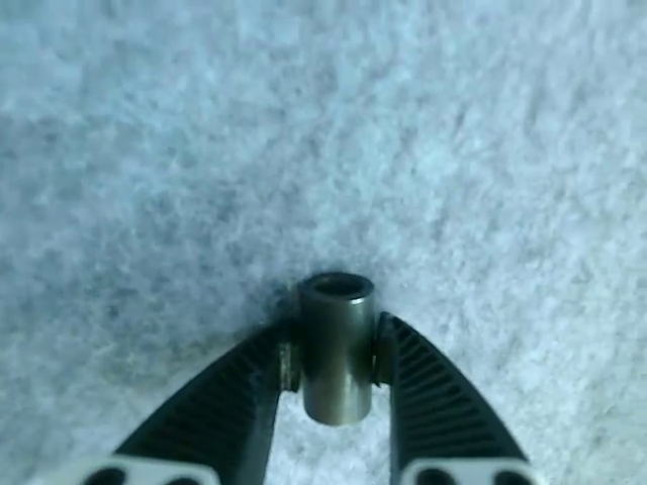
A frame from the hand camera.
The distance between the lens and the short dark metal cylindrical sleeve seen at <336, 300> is 10cm.
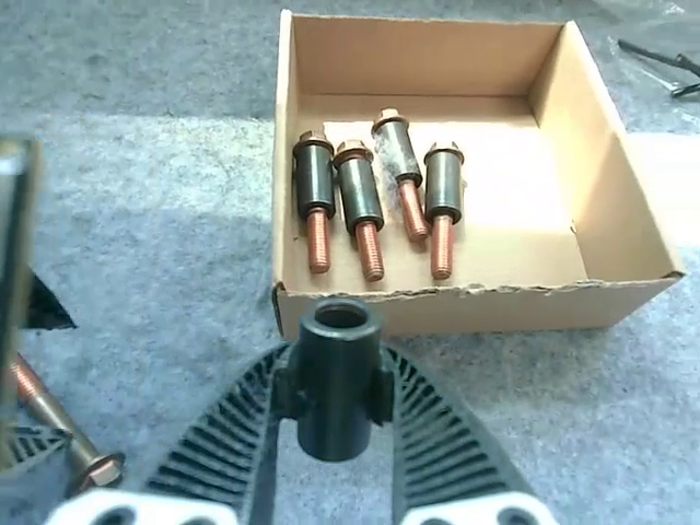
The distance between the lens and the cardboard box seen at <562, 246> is 25cm.
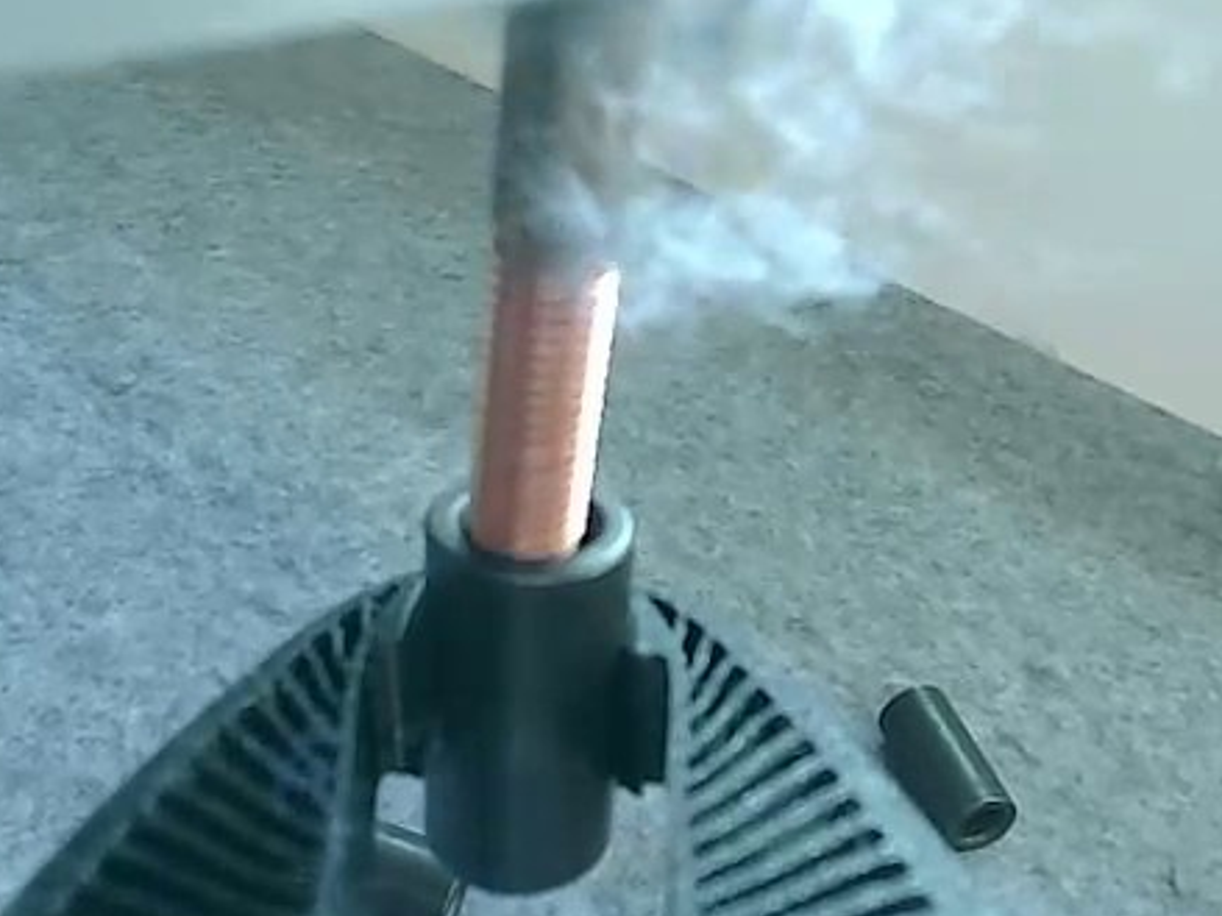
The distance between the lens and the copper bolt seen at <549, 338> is 10cm.
